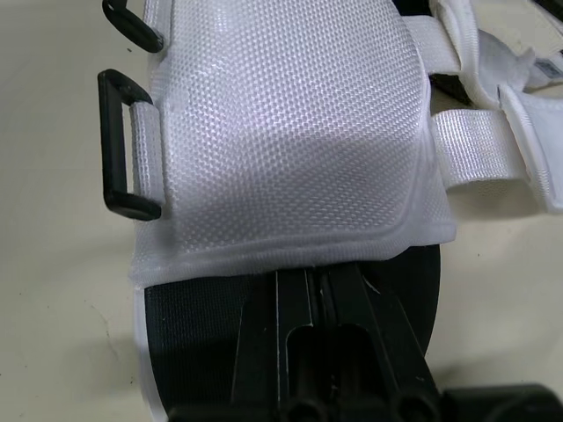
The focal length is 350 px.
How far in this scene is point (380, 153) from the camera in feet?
0.28

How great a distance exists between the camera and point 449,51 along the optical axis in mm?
113

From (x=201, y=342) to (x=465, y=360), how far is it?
9.0 cm

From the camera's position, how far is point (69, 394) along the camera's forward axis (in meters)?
0.10

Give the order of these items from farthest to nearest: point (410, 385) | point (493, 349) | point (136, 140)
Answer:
point (493, 349) > point (136, 140) > point (410, 385)

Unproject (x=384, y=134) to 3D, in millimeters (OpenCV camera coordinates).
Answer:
(25, -19, 86)

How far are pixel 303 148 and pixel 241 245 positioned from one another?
2.6 cm

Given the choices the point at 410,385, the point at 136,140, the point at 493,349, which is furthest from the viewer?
the point at 493,349

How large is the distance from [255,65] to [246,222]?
38mm

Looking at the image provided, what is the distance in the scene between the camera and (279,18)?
85mm

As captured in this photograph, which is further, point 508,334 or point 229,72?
point 508,334

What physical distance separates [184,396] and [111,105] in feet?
0.25

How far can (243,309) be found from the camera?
2.80 inches

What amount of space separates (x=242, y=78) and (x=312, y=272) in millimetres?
48

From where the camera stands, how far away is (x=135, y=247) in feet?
0.28

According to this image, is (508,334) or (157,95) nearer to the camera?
(157,95)

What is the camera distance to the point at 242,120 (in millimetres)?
79

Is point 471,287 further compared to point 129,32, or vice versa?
point 471,287

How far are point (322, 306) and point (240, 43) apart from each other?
64mm

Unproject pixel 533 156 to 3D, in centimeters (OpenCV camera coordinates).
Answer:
(8.4, -1.8, 11.4)

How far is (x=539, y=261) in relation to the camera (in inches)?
5.74

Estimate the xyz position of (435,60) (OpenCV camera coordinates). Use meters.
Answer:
(0.050, -0.049, 0.111)

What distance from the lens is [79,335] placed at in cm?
10.5
